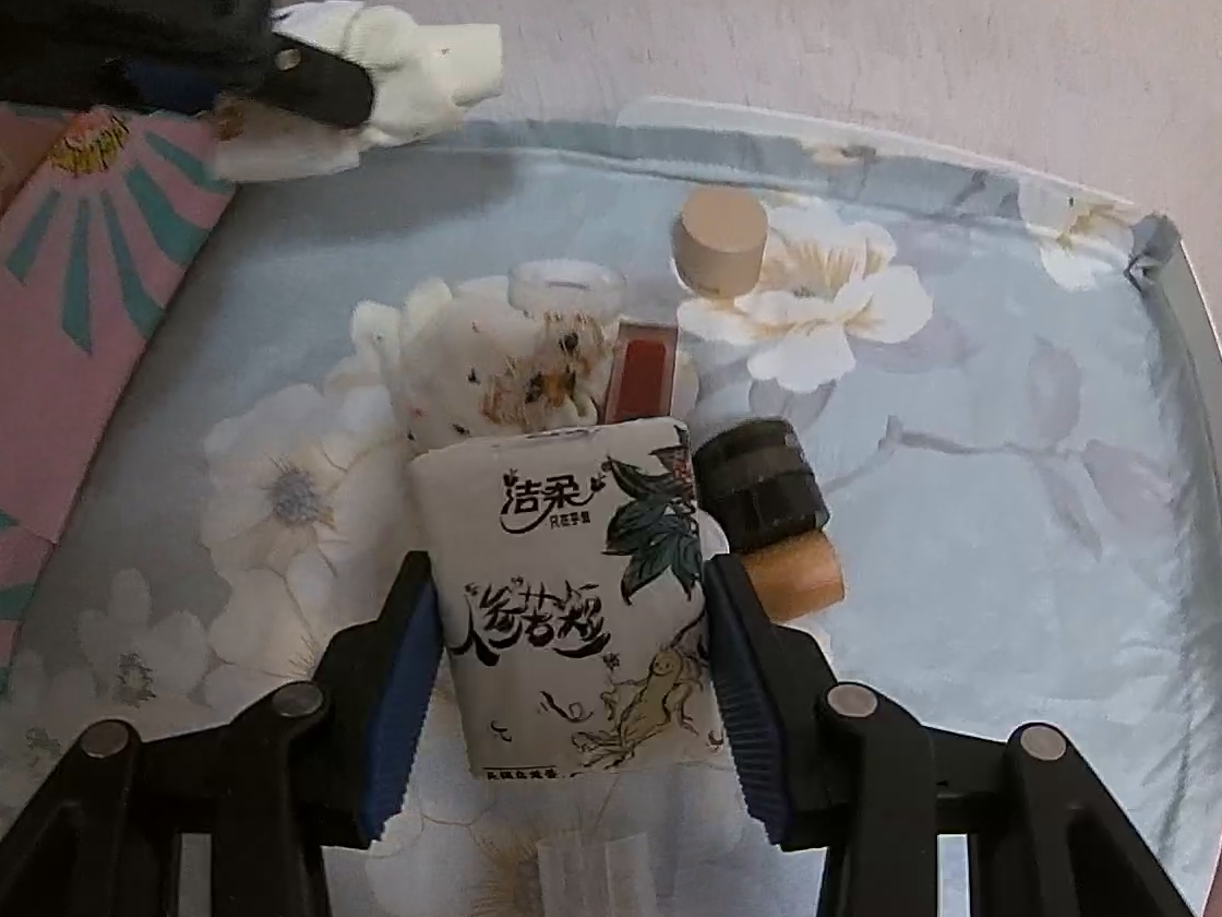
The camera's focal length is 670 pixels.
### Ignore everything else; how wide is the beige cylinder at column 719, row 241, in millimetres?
Roughly 36 millimetres.

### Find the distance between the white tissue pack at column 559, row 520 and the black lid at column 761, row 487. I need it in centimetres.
It comes to 9 centimetres.

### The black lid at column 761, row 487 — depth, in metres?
Its depth is about 0.18 metres.

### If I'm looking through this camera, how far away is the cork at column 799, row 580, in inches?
I'd estimate 7 inches.

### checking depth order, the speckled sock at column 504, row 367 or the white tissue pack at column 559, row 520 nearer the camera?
The white tissue pack, by the look of it.

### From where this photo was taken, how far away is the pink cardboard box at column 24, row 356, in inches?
Around 7 inches.

